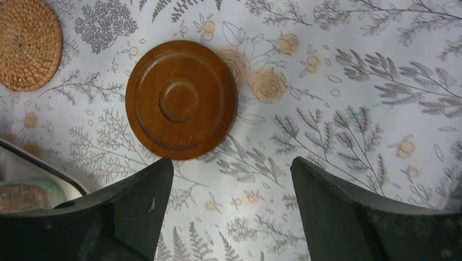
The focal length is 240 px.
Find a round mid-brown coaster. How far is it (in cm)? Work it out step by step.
Location: (182, 97)
Endpoints: (181, 41), (181, 159)
Size in the image = 159 − 41 = 118 px
Physical size ≈ 10.7 cm
Depth = focal length × physical size ÷ size in the image = 240 × 10.7 ÷ 118 = 21.8 cm
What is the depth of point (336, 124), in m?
0.194
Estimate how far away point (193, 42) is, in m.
0.207
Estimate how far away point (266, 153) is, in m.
0.209
